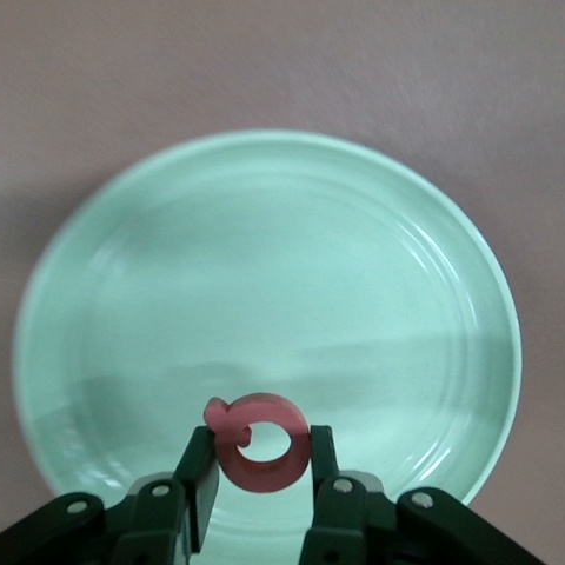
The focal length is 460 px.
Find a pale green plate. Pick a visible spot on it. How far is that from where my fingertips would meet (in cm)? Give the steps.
Where the fingertips would meet: pixel (262, 450), depth ≈ 16.4 cm
Pale green plate: pixel (287, 264), depth ≈ 18.8 cm
Ahead = object depth - fingertip depth = 18.8 - 16.4 = 2.4 cm
Right of the fingertips ≈ 0.9 cm
Down from the fingertips ≈ -6.8 cm
Total distance = √(ahead² + right² + down²) = √(2.4² + 0.9² + (-6.8)²) = 7.3 cm
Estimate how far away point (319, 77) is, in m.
0.174
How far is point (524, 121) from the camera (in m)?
0.181
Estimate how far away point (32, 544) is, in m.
0.095
